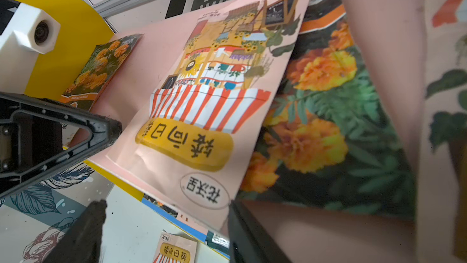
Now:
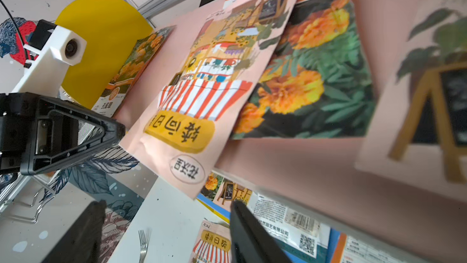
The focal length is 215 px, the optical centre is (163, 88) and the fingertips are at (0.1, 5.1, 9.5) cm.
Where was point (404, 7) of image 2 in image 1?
[411, 62]
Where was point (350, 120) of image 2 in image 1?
[389, 194]
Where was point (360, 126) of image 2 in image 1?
[403, 203]
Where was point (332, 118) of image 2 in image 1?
[366, 188]
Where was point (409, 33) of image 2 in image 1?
[425, 90]
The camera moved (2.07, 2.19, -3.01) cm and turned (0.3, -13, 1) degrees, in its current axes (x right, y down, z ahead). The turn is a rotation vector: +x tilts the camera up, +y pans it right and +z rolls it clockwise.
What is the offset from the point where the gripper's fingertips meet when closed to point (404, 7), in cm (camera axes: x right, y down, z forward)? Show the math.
In image 1: (411, 62)
Lens distortion: small
With the camera's turn undone = (411, 62) rotated by (-0.3, 13, -1) degrees = (567, 46)
Shift in x = 567 − 404 = 163 px
Pixels from centre = 567 − 163 = 404 px
Depth = (focal length × move right − pixels from centre × move ahead) / shift = (215 × 2.07 − 404 × (-3.01)) / 163 = (445.05 − (-1216.04)) / 163 = 1661.09 / 163 = 10.2 cm
Right of the camera ≈ 11.5 cm
Down from the camera ≈ -3.6 cm
From the fingertips = (right, down, depth) − fingertips = (11.5, -3.6, 10.2) − (0.1, 5.1, 9.5) = (11.4, -8.7, 0.7) cm
Would the fingertips close on that exact spot? no
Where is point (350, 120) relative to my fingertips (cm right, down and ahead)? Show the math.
In image 1: (389, 194)
Lens distortion: small
With the camera's turn undone = (389, 194) rotated by (-0.3, 13, -1) degrees = (531, 228)
Shift in x = 531 − 350 = 181 px
Pixels from centre = 531 − 163 = 368 px
Depth = (focal length × move right − pixels from centre × move ahead) / shift = (215 × 2.07 − 368 × (-3.01)) / 181 = (445.05 − (-1107.68)) / 181 = 1552.73 / 181 = 8.6 cm
Right of the camera = (x − centre x) × depth / focal length = (350 − 163) × 8.6 / 215 = 7.5 cm
Down from the camera = (y − centre y) × depth / focal length = (120 − 88) × 8.6 / 215 = 1.3 cm
From the fingertips = (right, down, depth) − fingertips = (7.5, 1.3, 8.6) − (0.1, 5.1, 9.5) = (7.4, -3.8, -0.9) cm
Would the fingertips close on that exact spot? no
